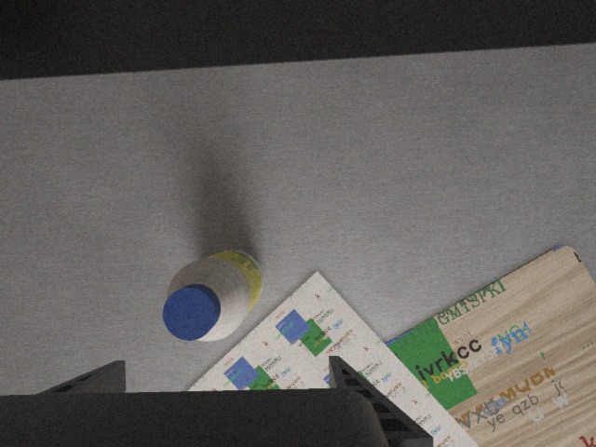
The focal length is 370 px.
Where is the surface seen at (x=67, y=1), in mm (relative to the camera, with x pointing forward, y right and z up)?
(1165, -720, 694)

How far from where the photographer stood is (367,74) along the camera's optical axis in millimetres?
322

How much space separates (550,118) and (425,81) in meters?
0.110

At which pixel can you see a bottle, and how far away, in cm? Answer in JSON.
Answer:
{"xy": [212, 296], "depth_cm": 21.5}

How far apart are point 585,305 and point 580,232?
6.2cm

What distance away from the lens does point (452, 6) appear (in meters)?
1.118

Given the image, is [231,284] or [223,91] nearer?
[231,284]

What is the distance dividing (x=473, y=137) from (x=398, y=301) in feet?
0.507

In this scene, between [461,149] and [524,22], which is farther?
[524,22]

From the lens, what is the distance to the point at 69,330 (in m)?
0.334

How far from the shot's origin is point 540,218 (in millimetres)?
317

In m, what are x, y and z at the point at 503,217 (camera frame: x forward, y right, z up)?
(0.318, 0.175, 0.005)

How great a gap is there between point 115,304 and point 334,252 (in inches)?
7.86

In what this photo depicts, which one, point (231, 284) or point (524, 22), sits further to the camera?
point (524, 22)

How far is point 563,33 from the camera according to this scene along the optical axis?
1.106m

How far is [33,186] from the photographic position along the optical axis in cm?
33.4

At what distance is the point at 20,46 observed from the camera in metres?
1.172

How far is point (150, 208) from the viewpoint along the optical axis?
0.330m
